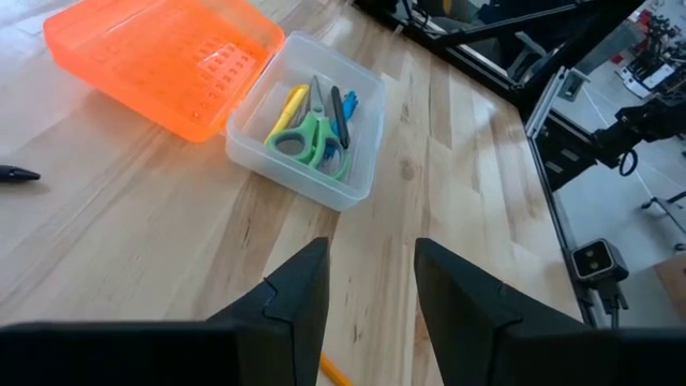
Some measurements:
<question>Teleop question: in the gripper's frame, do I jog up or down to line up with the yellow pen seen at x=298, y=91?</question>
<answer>For pointing at the yellow pen seen at x=298, y=91, the required vertical shift in the tool frame is up.</answer>
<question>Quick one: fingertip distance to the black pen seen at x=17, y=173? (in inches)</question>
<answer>About 9.2 in from the black pen seen at x=17, y=173.</answer>
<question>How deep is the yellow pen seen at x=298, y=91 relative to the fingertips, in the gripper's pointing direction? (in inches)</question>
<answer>Still 11.7 in.</answer>
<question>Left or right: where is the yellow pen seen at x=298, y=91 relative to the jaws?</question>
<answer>Easy: left.</answer>
